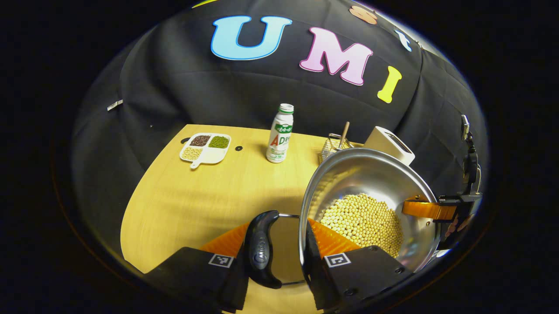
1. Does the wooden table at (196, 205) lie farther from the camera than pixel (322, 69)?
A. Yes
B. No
B
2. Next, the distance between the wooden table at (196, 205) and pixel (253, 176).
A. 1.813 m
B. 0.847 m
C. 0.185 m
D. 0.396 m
C
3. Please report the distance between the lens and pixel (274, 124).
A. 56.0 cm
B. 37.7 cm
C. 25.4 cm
B
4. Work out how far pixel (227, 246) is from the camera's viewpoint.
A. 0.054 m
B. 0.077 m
B
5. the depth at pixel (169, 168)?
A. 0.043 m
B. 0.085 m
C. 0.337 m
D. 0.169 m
C
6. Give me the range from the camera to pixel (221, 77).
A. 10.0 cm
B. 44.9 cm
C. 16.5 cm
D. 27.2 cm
B
